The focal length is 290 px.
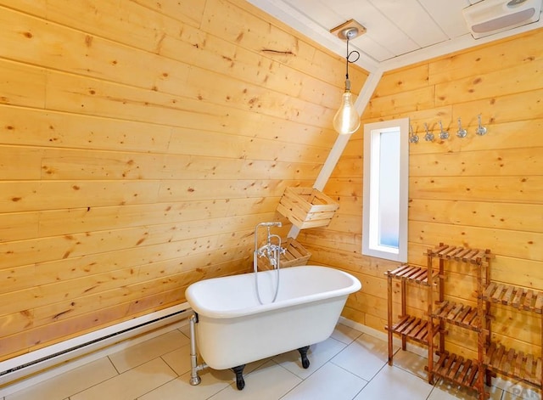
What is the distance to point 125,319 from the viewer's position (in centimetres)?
244

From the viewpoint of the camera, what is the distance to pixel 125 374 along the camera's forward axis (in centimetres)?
218

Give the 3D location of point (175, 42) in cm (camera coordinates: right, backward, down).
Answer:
(-45, -136, -74)

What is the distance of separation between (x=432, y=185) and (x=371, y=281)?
1.01 meters

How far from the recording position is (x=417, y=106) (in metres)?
2.27

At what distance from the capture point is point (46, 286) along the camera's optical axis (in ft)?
6.00

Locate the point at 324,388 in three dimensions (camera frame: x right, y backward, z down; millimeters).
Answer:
(370, -2025, 1314)

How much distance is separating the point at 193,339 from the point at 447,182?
218cm

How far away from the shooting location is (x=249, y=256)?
3.11 meters

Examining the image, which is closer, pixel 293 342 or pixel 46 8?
pixel 46 8

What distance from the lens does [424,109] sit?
224cm

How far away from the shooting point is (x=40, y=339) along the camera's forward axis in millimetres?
2016

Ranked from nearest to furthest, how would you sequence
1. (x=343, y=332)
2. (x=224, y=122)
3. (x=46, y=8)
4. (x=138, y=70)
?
(x=46, y=8), (x=138, y=70), (x=224, y=122), (x=343, y=332)

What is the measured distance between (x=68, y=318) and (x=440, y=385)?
8.76 ft

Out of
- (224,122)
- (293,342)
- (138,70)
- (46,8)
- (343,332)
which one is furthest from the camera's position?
(343,332)

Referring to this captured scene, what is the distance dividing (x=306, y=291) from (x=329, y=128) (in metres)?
1.49

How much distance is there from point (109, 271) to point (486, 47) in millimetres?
3013

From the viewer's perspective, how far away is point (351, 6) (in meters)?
1.49

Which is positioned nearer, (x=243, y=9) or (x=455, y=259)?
(x=243, y=9)

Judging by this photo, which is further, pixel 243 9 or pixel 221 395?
pixel 221 395

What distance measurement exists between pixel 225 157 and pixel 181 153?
32cm

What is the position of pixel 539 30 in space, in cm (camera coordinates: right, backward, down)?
(162, -176, -103)

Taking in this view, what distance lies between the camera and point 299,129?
7.38ft
